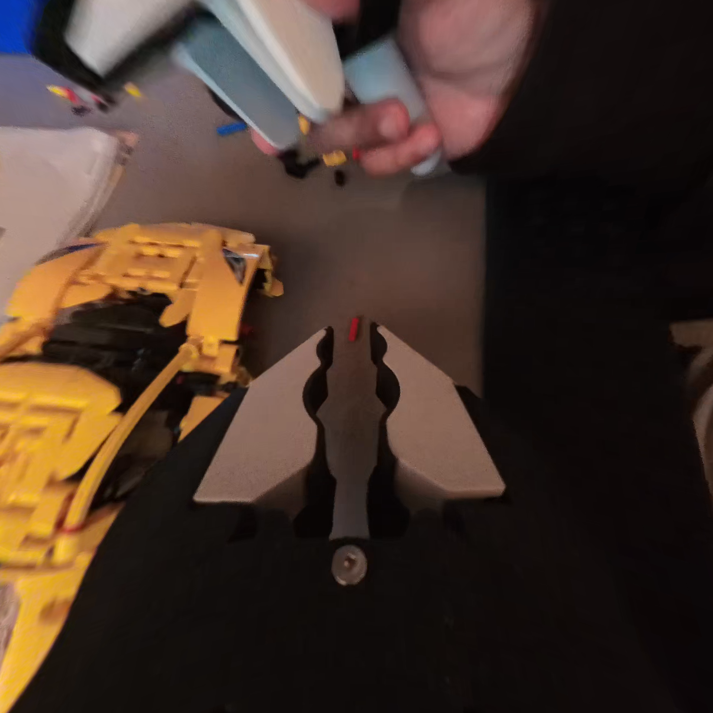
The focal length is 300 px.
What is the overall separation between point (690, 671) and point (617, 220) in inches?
8.88

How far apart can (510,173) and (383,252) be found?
0.091 meters

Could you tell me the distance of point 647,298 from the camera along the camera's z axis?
17.2 centimetres

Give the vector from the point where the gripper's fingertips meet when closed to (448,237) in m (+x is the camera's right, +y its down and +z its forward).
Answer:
(0.066, -0.071, 0.062)

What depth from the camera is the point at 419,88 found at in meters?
0.153

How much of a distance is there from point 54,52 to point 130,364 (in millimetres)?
109

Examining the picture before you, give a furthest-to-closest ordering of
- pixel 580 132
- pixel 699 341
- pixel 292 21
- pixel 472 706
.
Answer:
1. pixel 699 341
2. pixel 580 132
3. pixel 292 21
4. pixel 472 706

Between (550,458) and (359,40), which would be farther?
(550,458)

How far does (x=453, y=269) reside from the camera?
0.673 feet

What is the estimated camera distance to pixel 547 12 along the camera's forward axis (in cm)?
12.8

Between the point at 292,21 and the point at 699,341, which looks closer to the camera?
the point at 292,21

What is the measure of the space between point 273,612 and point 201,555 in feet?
0.061

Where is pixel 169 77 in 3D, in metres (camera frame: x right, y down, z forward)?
(-0.178, -0.266, 0.285)

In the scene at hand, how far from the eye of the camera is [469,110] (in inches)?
6.12

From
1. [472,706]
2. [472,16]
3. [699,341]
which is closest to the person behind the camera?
[472,706]

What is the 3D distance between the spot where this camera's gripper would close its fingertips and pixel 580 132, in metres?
0.155

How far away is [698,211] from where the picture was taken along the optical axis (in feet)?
0.581

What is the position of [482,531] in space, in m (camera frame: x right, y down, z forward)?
(0.025, 0.034, 0.058)

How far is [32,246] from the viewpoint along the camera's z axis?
21.3 cm

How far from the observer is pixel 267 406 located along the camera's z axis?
8.7cm

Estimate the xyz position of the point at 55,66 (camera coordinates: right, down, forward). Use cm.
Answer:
(-7.8, -7.6, 7.8)

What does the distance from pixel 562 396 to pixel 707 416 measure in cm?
7.8

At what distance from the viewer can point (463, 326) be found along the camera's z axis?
7.50 inches

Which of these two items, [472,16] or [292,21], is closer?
[292,21]

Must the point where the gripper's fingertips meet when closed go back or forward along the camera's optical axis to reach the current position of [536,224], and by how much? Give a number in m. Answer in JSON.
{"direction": "forward", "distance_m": 0.041}

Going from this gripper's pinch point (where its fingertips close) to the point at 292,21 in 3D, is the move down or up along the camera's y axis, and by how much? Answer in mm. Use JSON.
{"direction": "up", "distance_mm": 93}

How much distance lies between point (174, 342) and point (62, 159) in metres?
0.244
